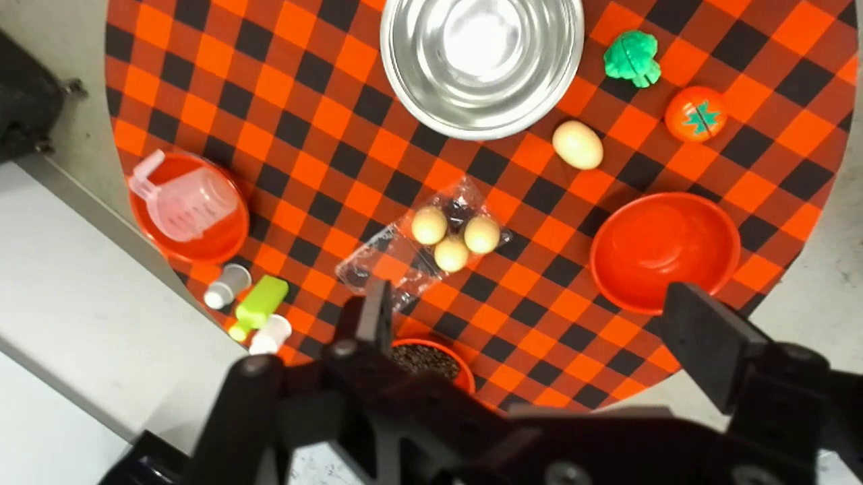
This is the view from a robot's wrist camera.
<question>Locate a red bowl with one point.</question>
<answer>(663, 250)</answer>
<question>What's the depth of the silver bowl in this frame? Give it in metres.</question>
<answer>0.552</answer>
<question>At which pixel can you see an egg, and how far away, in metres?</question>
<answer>(578, 145), 0.551 m</answer>
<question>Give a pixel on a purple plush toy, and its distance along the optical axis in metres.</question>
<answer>No purple plush toy visible</answer>
